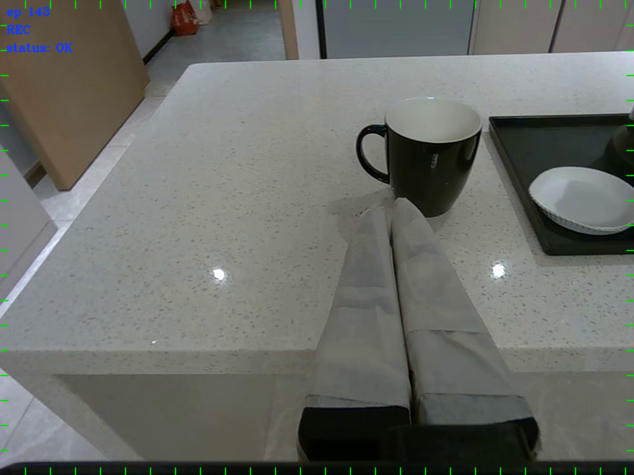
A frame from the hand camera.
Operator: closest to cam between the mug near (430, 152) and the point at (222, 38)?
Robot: the mug near (430, 152)
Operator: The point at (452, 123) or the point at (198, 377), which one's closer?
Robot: the point at (198, 377)
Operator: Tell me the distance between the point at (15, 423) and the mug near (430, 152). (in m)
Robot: approx. 1.501 m
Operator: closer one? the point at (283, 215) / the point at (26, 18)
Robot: the point at (283, 215)
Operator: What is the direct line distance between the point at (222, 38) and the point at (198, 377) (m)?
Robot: approx. 4.057 m
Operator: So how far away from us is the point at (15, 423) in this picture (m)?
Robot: approx. 1.325 m
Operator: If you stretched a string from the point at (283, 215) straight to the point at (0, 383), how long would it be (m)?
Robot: approx. 1.442 m
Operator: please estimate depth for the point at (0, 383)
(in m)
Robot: approx. 1.430 m
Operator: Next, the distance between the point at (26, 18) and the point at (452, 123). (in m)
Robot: approx. 2.200 m
